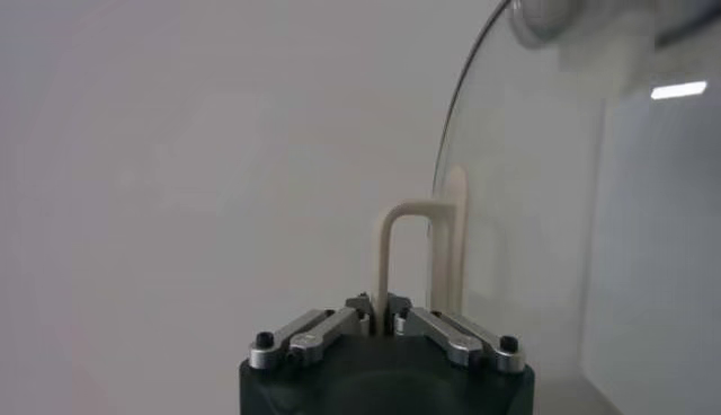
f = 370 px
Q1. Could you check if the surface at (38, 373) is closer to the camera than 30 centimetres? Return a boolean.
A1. false

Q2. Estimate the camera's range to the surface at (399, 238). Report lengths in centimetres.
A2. 62.3 centimetres

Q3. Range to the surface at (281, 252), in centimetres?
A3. 63.9 centimetres

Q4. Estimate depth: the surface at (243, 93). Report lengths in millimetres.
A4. 600 millimetres

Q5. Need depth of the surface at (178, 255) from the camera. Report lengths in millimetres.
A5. 651 millimetres

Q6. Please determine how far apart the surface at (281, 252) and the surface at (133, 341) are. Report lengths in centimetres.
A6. 32.9 centimetres

